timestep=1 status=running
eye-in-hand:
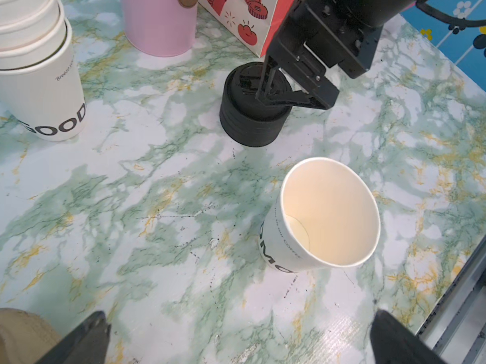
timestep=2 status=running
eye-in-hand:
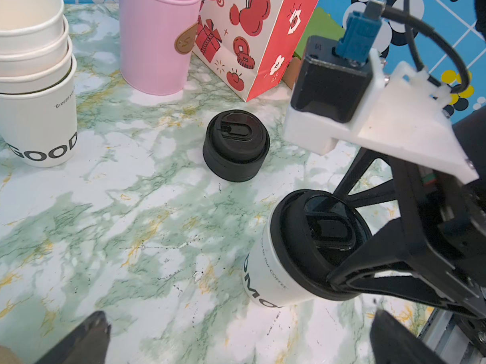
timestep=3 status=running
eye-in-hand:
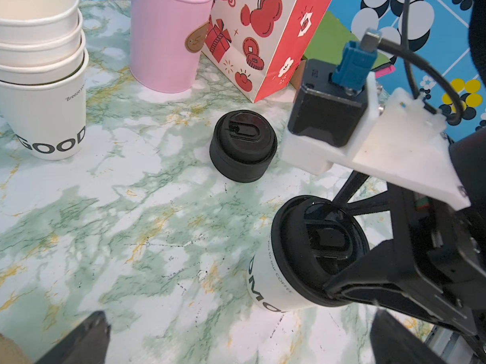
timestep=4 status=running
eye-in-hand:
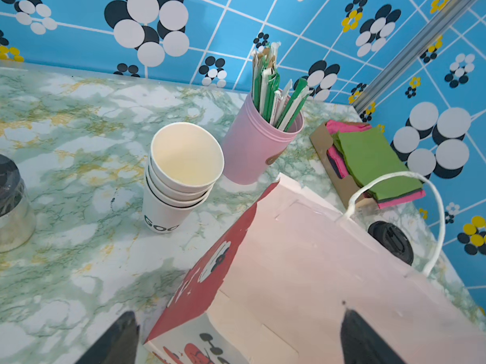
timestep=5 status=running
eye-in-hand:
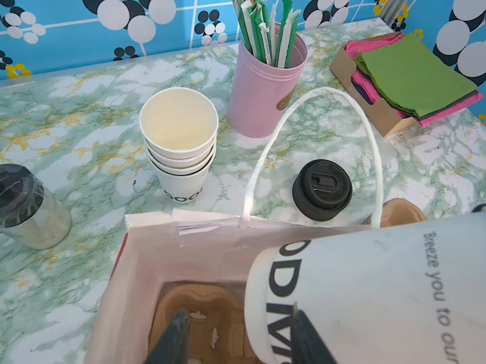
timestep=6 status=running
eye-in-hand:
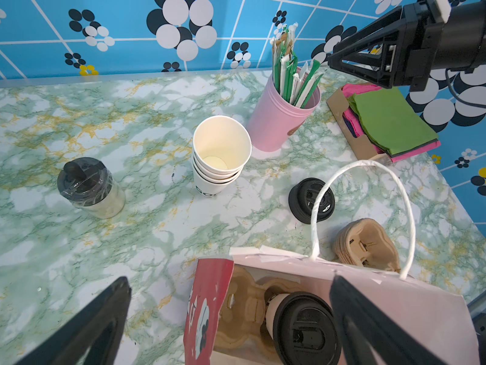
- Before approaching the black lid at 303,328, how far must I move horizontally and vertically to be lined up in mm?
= right: 95 / down: 194
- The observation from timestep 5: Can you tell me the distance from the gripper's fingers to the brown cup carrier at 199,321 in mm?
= 294
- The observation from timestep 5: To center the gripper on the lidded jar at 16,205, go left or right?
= left
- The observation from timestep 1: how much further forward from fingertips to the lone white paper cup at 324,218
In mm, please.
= 171
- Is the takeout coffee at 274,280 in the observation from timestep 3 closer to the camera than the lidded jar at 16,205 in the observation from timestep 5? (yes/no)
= Yes.
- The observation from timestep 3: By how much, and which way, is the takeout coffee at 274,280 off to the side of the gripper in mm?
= right: 33
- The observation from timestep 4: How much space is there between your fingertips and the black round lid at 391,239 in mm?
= 447
